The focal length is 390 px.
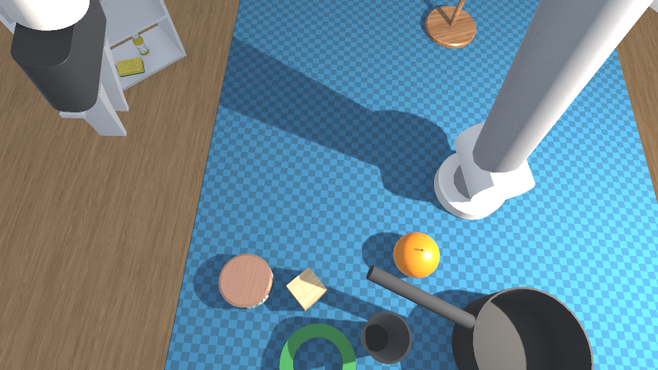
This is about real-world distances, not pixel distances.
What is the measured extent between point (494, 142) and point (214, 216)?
47.3cm

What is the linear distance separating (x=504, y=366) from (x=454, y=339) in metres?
0.089

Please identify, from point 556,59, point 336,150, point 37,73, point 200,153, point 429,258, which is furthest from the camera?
point 200,153

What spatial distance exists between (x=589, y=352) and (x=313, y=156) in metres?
0.531

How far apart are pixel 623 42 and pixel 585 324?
84.04 inches

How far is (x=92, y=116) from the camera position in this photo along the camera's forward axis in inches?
12.86

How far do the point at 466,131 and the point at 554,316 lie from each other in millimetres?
318

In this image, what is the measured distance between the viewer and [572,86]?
37.2 centimetres

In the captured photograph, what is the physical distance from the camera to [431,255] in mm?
616

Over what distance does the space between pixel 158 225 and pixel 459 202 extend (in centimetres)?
133.5

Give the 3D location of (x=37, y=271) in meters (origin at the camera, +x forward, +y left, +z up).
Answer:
(1.529, 1.146, -0.342)

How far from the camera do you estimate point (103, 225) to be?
1.610 meters

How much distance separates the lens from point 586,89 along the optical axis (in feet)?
2.741

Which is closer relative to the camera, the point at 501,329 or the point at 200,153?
the point at 501,329

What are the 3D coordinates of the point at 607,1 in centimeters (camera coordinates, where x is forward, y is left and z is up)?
(27.7, -19.8, 13.0)

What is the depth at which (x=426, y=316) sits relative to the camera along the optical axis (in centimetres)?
64.5

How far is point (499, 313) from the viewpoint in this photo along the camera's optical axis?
64.8 cm

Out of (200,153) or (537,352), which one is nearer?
(537,352)

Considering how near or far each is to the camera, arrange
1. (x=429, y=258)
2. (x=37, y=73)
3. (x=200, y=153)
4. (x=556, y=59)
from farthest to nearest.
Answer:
(x=200, y=153) > (x=429, y=258) > (x=556, y=59) > (x=37, y=73)

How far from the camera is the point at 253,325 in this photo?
2.057 ft

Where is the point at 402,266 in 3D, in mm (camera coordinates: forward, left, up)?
(627, -118, -132)

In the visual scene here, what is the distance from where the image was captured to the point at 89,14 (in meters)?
0.269
